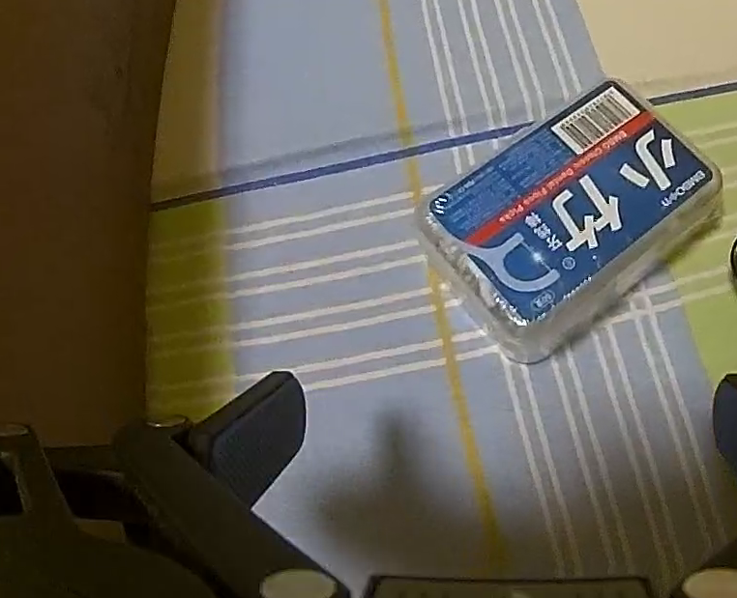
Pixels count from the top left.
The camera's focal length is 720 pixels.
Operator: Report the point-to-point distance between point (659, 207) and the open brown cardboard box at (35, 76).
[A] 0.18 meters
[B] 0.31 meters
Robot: [A] 0.18 meters
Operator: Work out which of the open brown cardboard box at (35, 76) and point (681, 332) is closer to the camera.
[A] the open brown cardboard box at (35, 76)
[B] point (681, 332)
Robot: [A] the open brown cardboard box at (35, 76)
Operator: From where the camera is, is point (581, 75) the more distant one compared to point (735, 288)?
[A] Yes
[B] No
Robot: [A] Yes
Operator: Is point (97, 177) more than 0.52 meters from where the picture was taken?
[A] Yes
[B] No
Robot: [B] No
